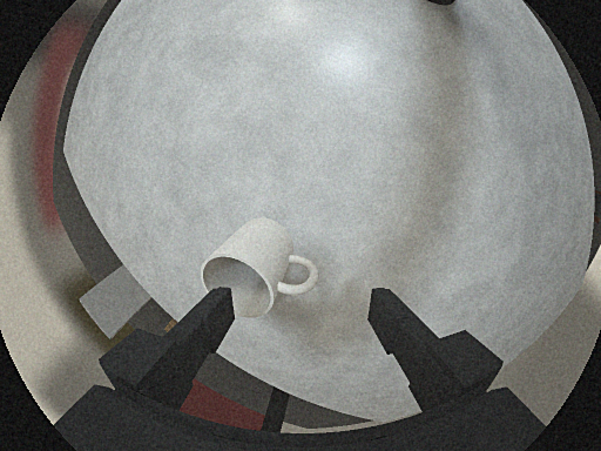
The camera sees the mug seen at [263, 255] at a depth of 0.18m.
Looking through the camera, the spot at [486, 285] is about 0.23m away.
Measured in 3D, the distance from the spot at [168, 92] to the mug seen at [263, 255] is 0.27m.
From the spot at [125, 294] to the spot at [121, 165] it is 1.12m.
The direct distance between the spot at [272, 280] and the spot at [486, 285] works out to 0.36m.
